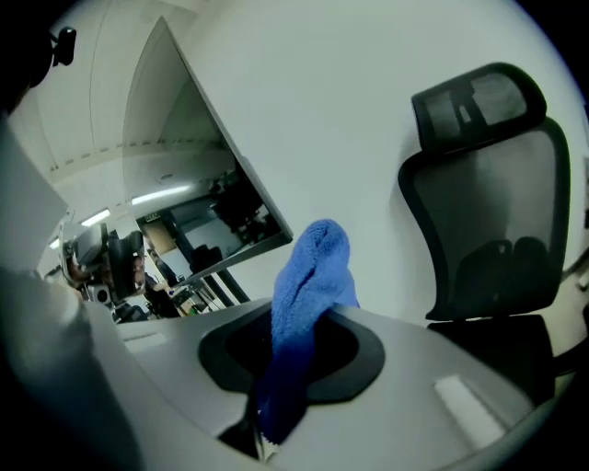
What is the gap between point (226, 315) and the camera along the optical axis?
0.218 ft

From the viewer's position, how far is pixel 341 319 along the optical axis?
65mm

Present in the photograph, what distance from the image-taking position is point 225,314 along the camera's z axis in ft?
0.22
